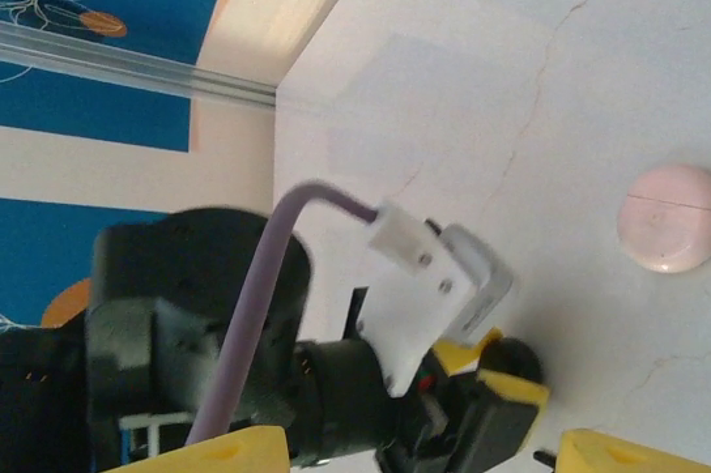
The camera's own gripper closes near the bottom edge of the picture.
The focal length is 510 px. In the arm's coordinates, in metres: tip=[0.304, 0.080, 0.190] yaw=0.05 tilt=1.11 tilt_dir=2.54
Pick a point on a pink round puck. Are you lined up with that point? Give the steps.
Pink round puck: at (672, 217)
Where the gripper would land, going straight down: right of the picture
Offset right in the picture ≈ -0.048 m
Offset up in the picture ≈ 0.070 m
Picture right, in the arm's axes = (cos(yaw), sin(yaw)) = (cos(0.05), sin(0.05)) = (0.999, 0.050)
Picture up, in the arm's axes = (-sin(yaw), cos(yaw)) = (-0.050, 0.999)
Move = offset right × picture right + offset up × picture up = -0.048 × (0.999, 0.050) + 0.070 × (-0.050, 0.999) = (-0.051, 0.068) m
Target = tip + move = (0.304, 0.080) + (-0.051, 0.068) = (0.253, 0.148) m
Distance to move = √((-0.051)² + 0.068²) = 0.085 m
Lined up (within 0.02 m)? 0.085 ≥ 0.02, so no
